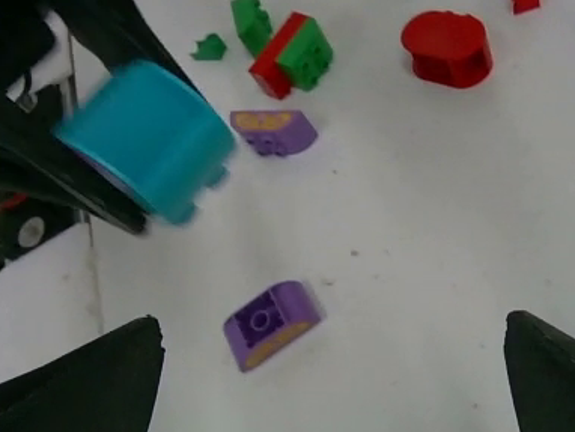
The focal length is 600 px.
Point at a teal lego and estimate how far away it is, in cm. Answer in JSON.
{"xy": [148, 130], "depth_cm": 16.2}
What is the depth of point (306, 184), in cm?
44.2
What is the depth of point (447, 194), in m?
0.39
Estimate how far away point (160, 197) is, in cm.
16.4
